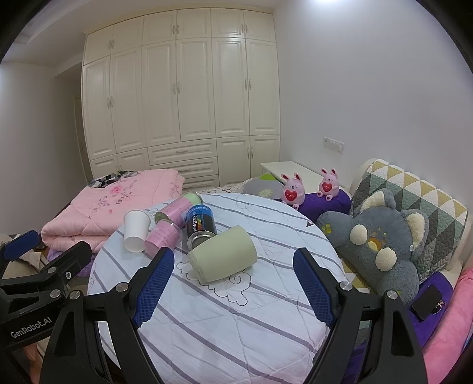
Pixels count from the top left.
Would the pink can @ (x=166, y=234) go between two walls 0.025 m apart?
no
